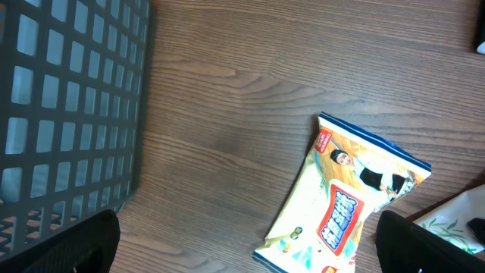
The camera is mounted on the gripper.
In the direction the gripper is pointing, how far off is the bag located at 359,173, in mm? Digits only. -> 165
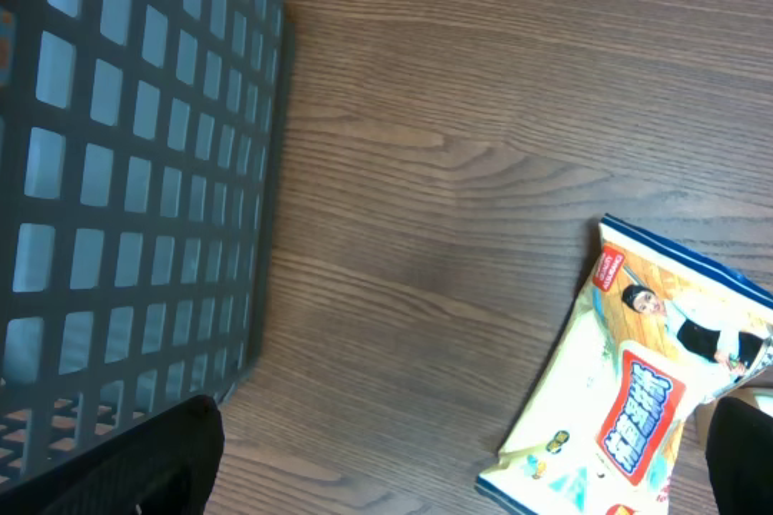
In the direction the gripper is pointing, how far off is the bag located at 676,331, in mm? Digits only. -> 164
